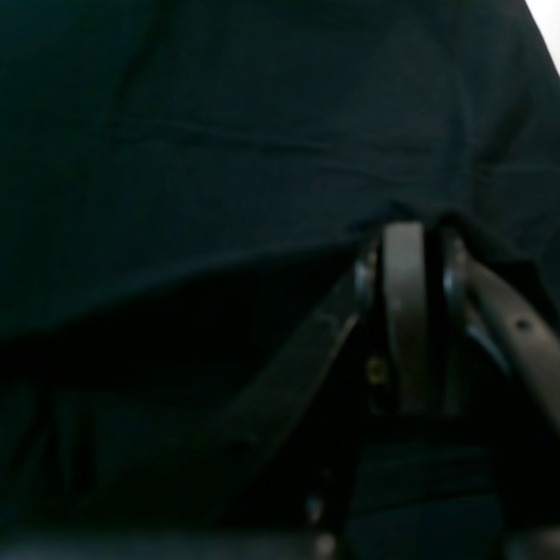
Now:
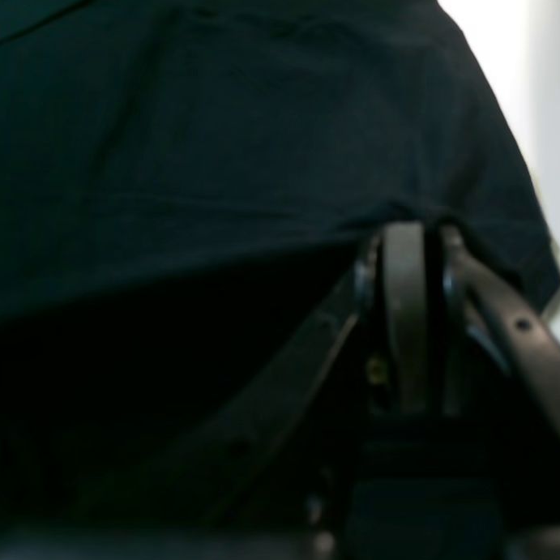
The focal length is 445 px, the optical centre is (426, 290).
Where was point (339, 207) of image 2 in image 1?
[377, 145]
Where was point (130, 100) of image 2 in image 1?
[158, 25]
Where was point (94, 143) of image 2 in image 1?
[121, 69]
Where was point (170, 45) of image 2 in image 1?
out of view
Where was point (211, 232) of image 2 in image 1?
[243, 166]
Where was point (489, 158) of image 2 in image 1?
[536, 100]
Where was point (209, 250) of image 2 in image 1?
[242, 183]
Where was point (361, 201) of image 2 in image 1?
[400, 140]
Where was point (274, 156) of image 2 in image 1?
[309, 90]
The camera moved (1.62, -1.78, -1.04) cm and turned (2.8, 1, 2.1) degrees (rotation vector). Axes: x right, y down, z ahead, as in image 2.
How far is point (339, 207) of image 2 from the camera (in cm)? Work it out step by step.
Same point in image 1: (377, 145)
Lens distortion: small
Without the rotation = (377, 145) rotated by (-2.8, -1, -2.1) degrees = (365, 170)
Shift in y = 170 - 207 = -37 px
Pixels from centre = 170 - 290 = -120 px
Depth = (focal length * move down - pixels from centre * move ahead) / shift = (445 * (-1.78) - (-120) * (-1.04)) / (-37) = (-792.1 - 124.8) / (-37) = -916.9 / (-37) = 24.8 cm
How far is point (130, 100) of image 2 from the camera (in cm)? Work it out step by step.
Same point in image 1: (158, 25)
Lens distortion: small
Without the rotation = (158, 25) rotated by (-2.8, -1, -2.1) degrees = (146, 61)
Shift in y = 61 - 100 = -39 px
Pixels from centre = 61 - 290 = -229 px
Depth = (focal length * move down - pixels from centre * move ahead) / shift = (445 * (-1.78) - (-229) * (-1.04)) / (-39) = (-792.1 - 238.16) / (-39) = -1030.26 / (-39) = 26.4 cm
